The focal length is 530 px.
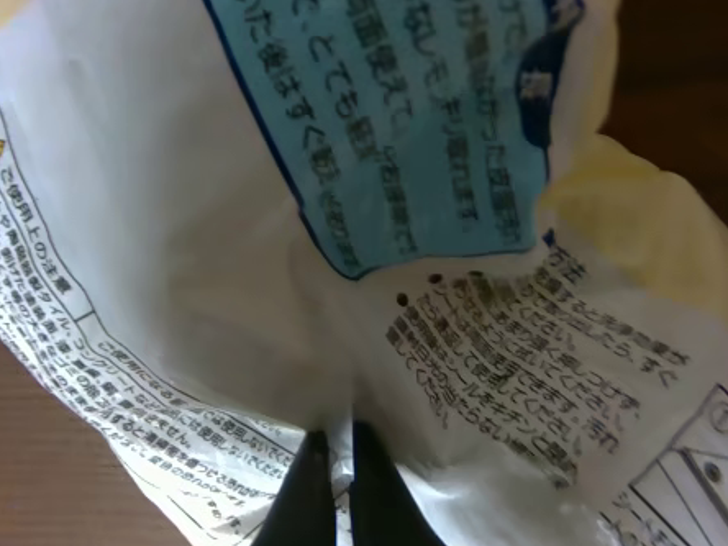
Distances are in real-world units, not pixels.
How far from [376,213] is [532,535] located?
0.211ft

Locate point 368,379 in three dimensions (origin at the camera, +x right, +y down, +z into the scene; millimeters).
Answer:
(1, 19, 96)

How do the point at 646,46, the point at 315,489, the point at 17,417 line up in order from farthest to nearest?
1. the point at 17,417
2. the point at 646,46
3. the point at 315,489

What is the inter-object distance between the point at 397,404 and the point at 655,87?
71 millimetres

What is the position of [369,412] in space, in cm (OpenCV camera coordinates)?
(0.1, 2.5, 9.6)

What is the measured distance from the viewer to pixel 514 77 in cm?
8.6

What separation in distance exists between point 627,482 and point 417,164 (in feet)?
0.220

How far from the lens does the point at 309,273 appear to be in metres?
0.094

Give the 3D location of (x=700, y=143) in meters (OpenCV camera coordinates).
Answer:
(0.059, -0.023, 0.098)

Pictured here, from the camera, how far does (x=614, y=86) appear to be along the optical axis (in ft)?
0.310

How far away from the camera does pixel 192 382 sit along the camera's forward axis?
97mm

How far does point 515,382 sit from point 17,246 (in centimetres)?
9.5

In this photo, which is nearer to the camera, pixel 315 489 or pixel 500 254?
pixel 315 489

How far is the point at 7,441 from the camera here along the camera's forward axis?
5.39 inches

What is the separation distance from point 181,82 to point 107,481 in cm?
11.2

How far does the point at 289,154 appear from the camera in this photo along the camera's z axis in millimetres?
86

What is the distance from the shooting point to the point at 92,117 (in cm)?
8.9

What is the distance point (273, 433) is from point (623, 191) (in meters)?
0.077

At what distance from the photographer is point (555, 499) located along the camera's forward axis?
9.6cm

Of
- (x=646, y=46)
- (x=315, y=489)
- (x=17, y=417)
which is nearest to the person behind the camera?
(x=315, y=489)

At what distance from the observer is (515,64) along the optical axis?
85mm

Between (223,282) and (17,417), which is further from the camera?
(17,417)
